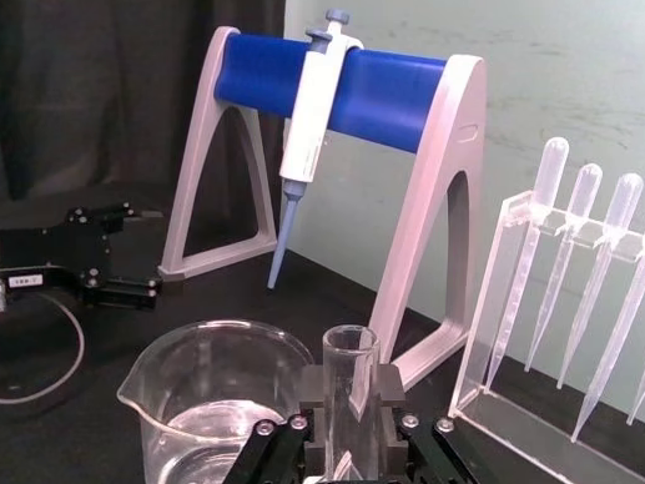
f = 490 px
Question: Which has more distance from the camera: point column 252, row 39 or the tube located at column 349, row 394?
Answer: point column 252, row 39

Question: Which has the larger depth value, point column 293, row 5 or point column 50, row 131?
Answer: point column 293, row 5

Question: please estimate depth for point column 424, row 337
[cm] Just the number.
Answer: 52.0

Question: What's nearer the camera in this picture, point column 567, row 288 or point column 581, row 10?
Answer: point column 581, row 10

